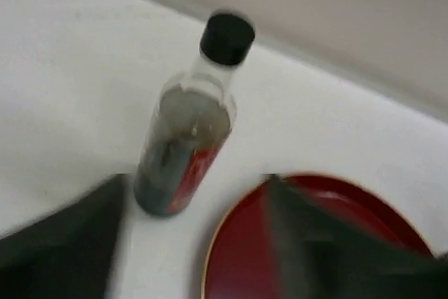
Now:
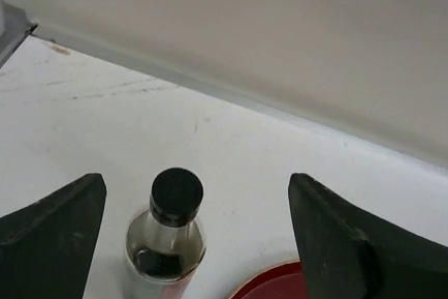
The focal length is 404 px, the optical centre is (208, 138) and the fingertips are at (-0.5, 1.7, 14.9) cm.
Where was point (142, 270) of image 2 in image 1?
[175, 129]
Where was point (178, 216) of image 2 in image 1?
[229, 54]
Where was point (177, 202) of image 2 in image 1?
[232, 33]
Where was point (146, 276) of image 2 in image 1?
[178, 136]
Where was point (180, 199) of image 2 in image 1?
[234, 32]
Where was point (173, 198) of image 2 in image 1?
[229, 30]
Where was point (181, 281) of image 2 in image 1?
[204, 163]
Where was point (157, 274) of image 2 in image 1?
[191, 135]
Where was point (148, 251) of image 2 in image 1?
[185, 109]
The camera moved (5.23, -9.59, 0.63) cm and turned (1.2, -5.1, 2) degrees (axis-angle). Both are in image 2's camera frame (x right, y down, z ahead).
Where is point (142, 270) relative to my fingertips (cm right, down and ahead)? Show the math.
In image 1: (175, 129)
Lens distortion: small
Without the rotation = (175, 129) rotated by (-1.2, 5.1, -2) degrees = (211, 138)
Disparity in y = 138 − 270 = -132 px
Pixels from centre = 138 − 138 = 0 px
Depth = (focal length × move down − pixels from centre × move ahead) ÷ disparity = (404 × (-9.59) − 0 × 0.63) ÷ (-132) = (-3874.36 − 0) ÷ (-132) = -3874.36 ÷ (-132) = 29.4 cm
Right of the camera = (x − centre x) × depth ÷ focal length = (142 − 208) × 29.4 ÷ 404 = -4.8 cm
Down from the camera = (y − centre y) × depth ÷ focal length = (270 − 138) × 29.4 ÷ 404 = 9.6 cm
From the fingertips = (right, down, depth) − fingertips = (-4.8, 9.6, 29.4) − (-0.5, 1.7, 14.9) = (-4.3, 7.9, 14.5) cm
Between the fingers? no
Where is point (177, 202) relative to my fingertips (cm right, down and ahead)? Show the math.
In image 1: (232, 33)
Lens distortion: small
Without the rotation = (232, 33) rotated by (-1.2, 5.1, -2) degrees = (265, 40)
Disparity in y = 40 − 202 = -162 px
Pixels from centre = 40 − 138 = -98 px
Depth = (focal length × move down − pixels from centre × move ahead) ÷ disparity = (404 × (-9.59) − (-98) × 0.63) ÷ (-162) = (-3874.36 − (-61.74)) ÷ (-162) = -3812.62 ÷ (-162) = 23.5 cm
Right of the camera = (x − centre x) × depth ÷ focal length = (177 − 208) × 23.5 ÷ 404 = -1.8 cm
Down from the camera = (y − centre y) × depth ÷ focal length = (202 − 138) × 23.5 ÷ 404 = 3.7 cm
From the fingertips = (right, down, depth) − fingertips = (-1.8, 3.7, 23.5) − (-0.5, 1.7, 14.9) = (-1.3, 2.0, 8.6) cm
Between the fingers? no
